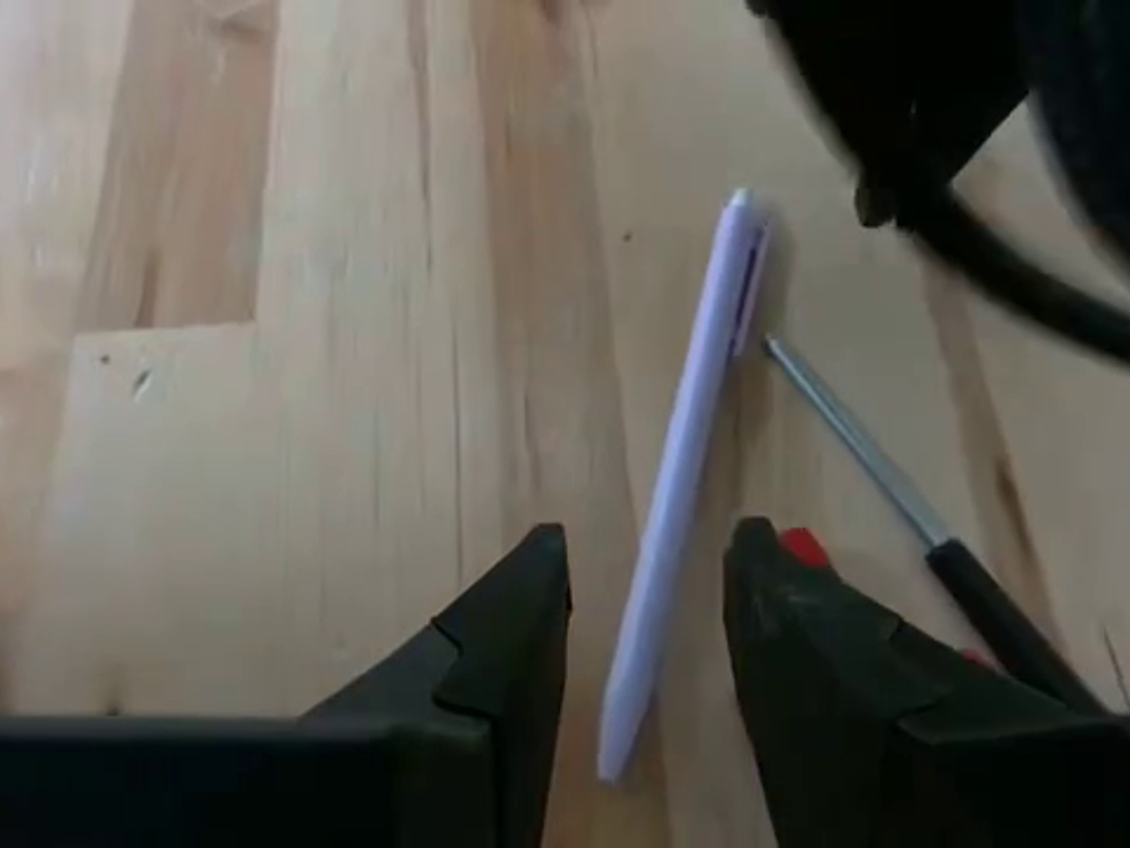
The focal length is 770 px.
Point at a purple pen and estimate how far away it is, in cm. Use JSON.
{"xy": [683, 474], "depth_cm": 17.0}
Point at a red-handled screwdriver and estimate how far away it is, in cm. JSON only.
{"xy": [968, 580], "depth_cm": 16.0}
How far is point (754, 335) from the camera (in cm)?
18.6
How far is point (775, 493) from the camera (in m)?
0.17
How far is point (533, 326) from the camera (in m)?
0.19
